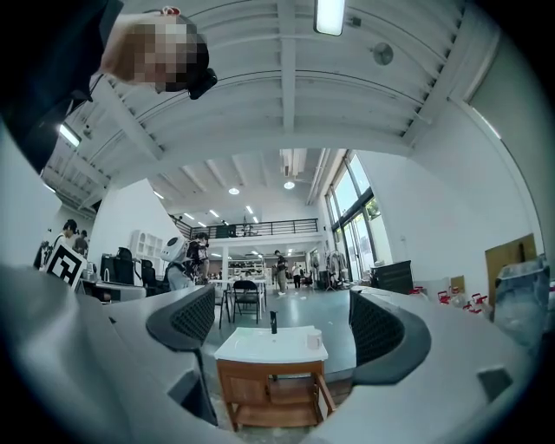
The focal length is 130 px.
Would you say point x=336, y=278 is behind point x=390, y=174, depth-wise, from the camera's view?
Yes
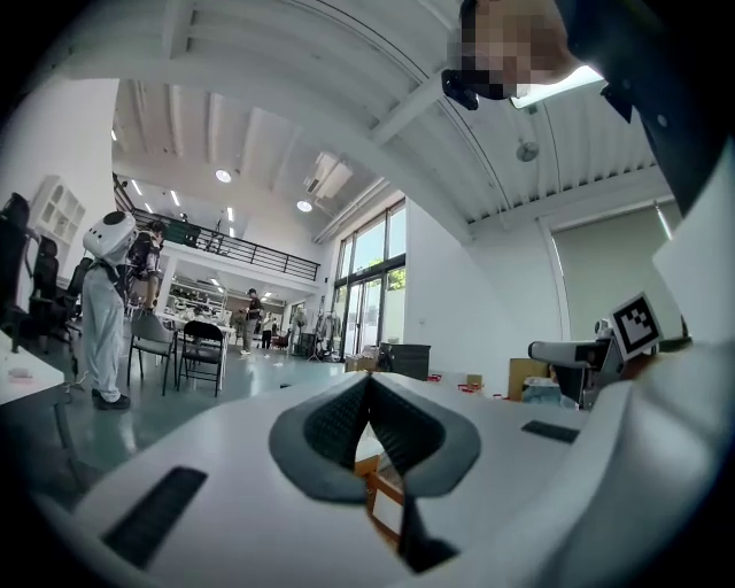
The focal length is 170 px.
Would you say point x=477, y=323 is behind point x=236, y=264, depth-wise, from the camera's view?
No
